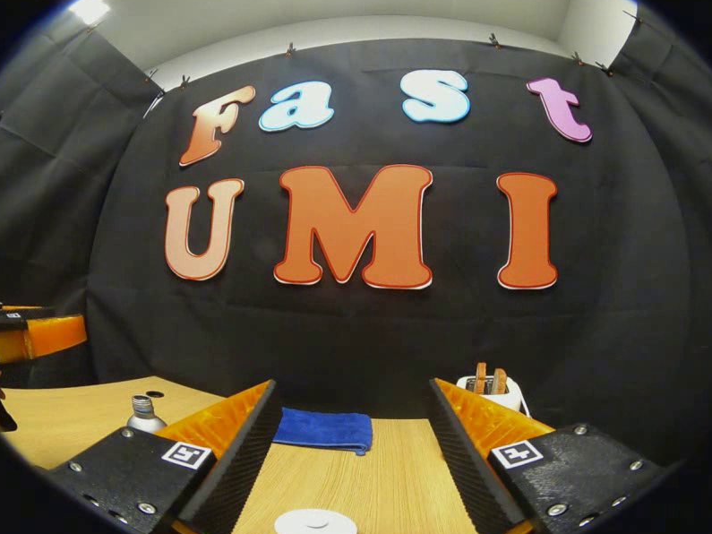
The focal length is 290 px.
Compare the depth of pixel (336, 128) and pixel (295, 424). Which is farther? In this photo, of pixel (336, 128) and pixel (295, 424), the more distant one is pixel (336, 128).
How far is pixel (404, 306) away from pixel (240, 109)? Going straight from pixel (404, 306) to pixel (240, 109) covers 84.9 cm.
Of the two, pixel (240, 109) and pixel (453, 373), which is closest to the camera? Between pixel (240, 109) and pixel (453, 373), the lens is nearest to pixel (453, 373).
